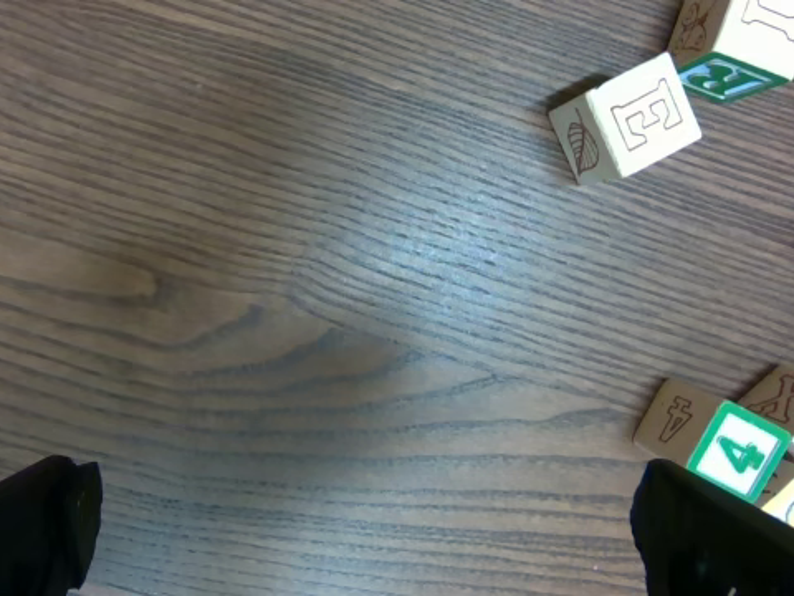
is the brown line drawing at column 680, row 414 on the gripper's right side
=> yep
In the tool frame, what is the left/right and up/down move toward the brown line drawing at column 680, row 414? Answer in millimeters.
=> right 124 millimeters, down 52 millimeters
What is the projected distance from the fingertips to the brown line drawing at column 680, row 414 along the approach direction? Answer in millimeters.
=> 88 millimeters
